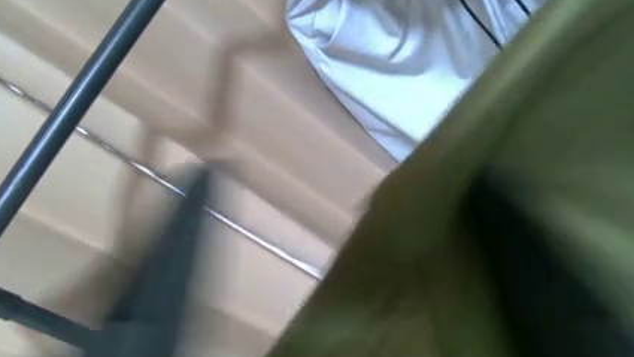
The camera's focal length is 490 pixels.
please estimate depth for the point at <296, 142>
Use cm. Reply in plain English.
72.3 cm, roughly.
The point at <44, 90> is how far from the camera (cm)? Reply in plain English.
About 53.5 cm from the camera.
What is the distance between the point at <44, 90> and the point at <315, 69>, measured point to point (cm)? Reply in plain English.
I'd say 34.3 cm.
